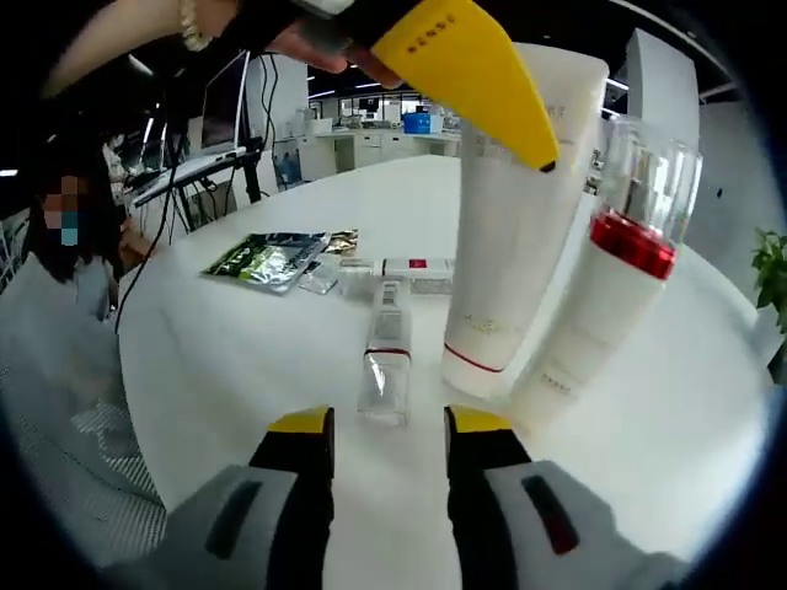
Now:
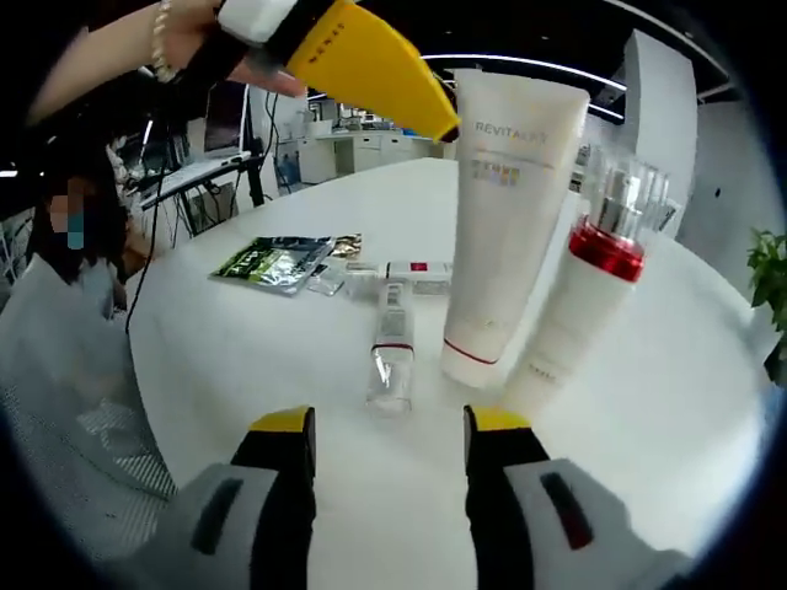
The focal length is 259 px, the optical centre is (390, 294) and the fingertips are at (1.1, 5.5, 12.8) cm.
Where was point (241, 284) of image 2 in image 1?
[231, 282]
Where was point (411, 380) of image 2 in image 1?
[407, 388]
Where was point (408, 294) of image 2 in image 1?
[406, 293]
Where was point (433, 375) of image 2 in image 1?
[432, 383]
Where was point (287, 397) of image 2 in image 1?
[277, 402]
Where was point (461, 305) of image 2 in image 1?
[465, 306]
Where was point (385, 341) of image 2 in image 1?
[379, 345]
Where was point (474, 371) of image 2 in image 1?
[477, 380]
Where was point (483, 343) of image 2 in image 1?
[490, 349]
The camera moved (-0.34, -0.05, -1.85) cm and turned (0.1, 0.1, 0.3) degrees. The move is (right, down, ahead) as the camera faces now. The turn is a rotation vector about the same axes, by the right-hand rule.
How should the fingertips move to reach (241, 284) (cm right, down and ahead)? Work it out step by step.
Same point in image 1: (231, 282)
Lens distortion: too large to triangulate
Depth by eye ≈ 27.7 cm
Right of the camera ≈ -18.1 cm
Down from the camera ≈ -1.2 cm
From the fingertips = (right, down, depth) − fingertips = (-18.1, -1.2, 27.7) − (1.1, 5.5, 12.8) = (-19.2, -6.7, 14.9) cm
Between the fingers? no
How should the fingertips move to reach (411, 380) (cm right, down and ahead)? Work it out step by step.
Same point in image 1: (407, 388)
Lens distortion: small
Corrected for the turn = (407, 388) rotated by (-0.1, -0.1, -0.3) degrees = (407, 388)
Shift in y = 388 − 380 = 8 px, too small to triangulate
Depth by eye ≈ 15.9 cm
Right of the camera ≈ 1.3 cm
Down from the camera ≈ 5.5 cm
From the fingertips = (right, down, depth) − fingertips = (1.3, 5.5, 15.9) − (1.1, 5.5, 12.8) = (0.2, 0.0, 3.1) cm
Between the fingers? no
